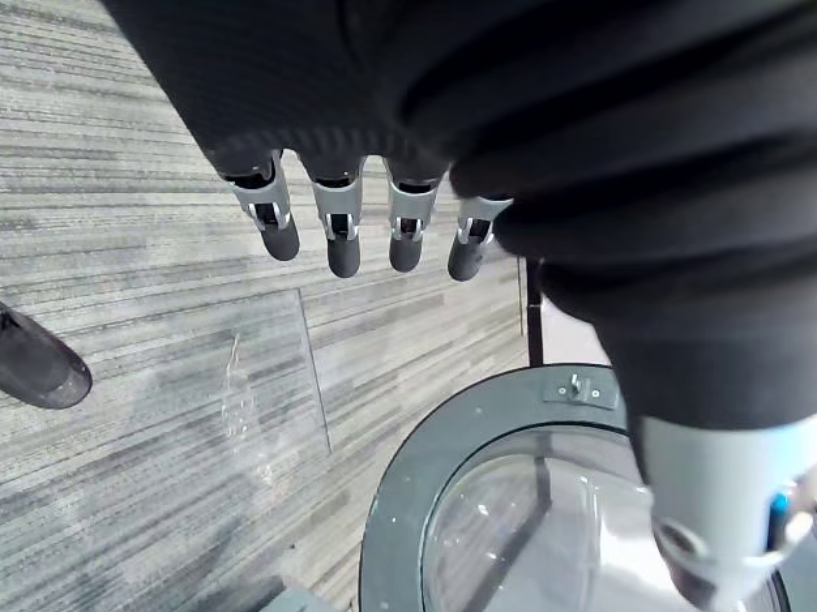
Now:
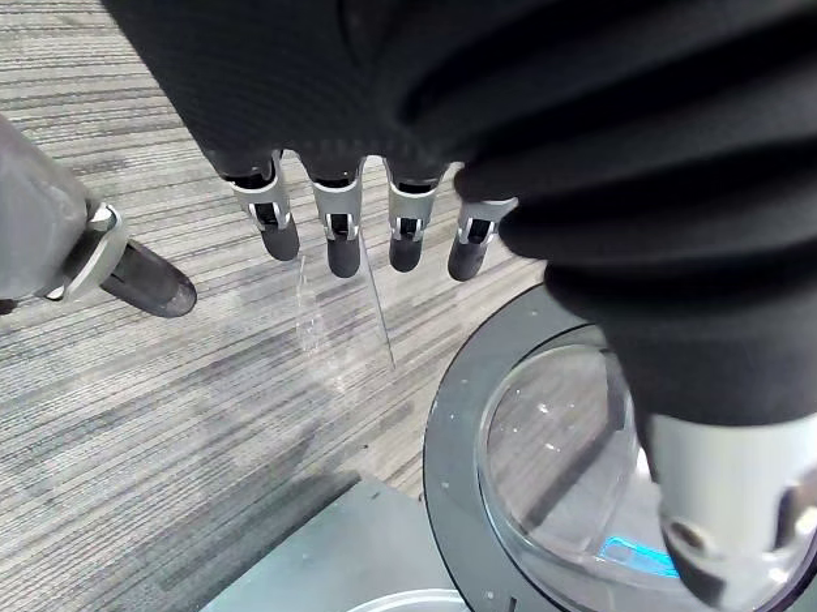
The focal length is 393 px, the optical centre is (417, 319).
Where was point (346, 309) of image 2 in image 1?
[281, 390]
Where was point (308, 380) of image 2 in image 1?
[230, 471]
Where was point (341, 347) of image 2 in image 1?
[272, 432]
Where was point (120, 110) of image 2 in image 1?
[39, 168]
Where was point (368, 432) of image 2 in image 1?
[296, 529]
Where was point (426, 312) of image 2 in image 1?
[366, 394]
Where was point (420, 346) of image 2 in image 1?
[361, 427]
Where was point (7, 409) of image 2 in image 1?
out of view
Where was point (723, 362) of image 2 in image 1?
on the gripper
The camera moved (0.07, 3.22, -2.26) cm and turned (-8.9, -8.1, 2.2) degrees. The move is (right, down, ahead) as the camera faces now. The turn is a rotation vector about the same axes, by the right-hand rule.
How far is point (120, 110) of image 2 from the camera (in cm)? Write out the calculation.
Same point in image 1: (39, 168)
Lens distortion: small
Without the rotation = (39, 168) rotated by (8.9, 8.1, -2.2) degrees = (107, 129)
Parallax in y = 129 - 110 = 19 px
Pixels from centre = 129 - 319 = -190 px
Depth = (focal length × move down - pixels from centre × move ahead) / parallax = (393 × 3.22 - (-190) × (-2.26)) / 19 = (1265.46 - 429.4) / 19 = 836.06 / 19 = 44.0 cm
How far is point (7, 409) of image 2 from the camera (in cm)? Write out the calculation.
Same point in image 1: out of view, so can't triangulate
Estimated depth ≈ 41.0 cm
